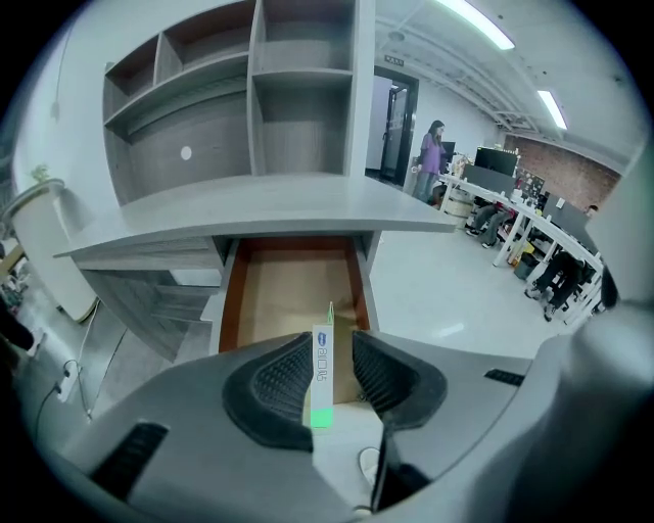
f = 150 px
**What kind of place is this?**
It looks like an indoor office with desks and a pale, shiny floor.

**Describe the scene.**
A gripper holds a slim white and green box in front of a grey desk with an open, empty-looking drawer and bare shelves above it. Behind it is an office where a person in a purple top stands near a row of white desks. Other people are partly visible by the desks, and there is a brick wall at the back.

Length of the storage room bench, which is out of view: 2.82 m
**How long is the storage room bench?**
The storage room bench is 2.82 m long.

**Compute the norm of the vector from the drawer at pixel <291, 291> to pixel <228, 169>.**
Roughly 0.479 m.

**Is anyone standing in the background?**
Yes, a person is standing near the desks in the background.

